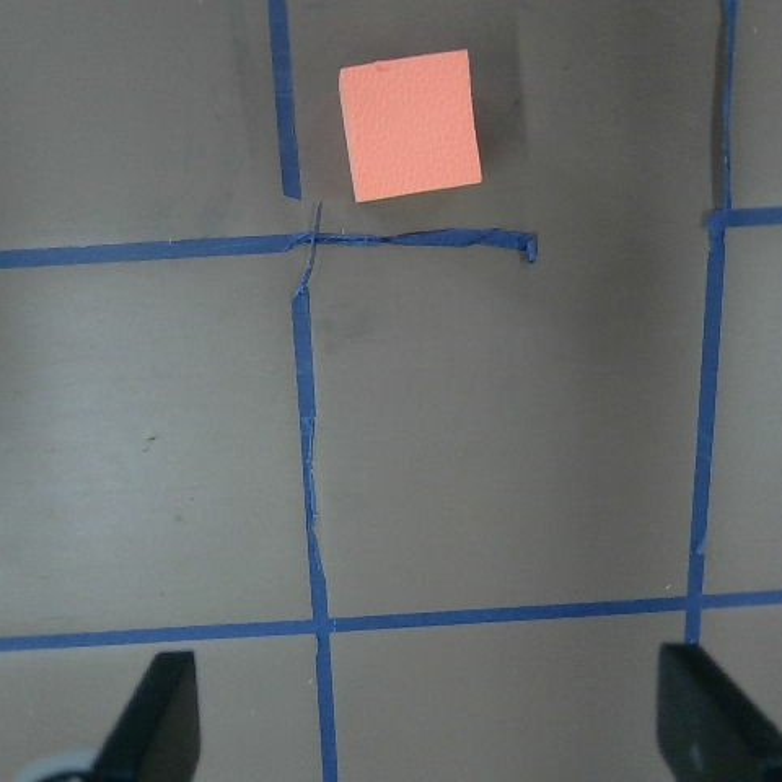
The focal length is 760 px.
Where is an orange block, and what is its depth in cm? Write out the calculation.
Location: (408, 118)
Edge pixels: (401, 60), (421, 192)
Apparent size = √((421 - 401)² + (192 - 60)²) = 134 px
Physical size ≈ 5.9 cm
Distance from the camera = focal length × physical size / apparent size = 760 × 5.9 / 134 = 33.5 cm
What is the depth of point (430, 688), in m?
0.492
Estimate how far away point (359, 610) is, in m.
0.477
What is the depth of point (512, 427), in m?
0.451
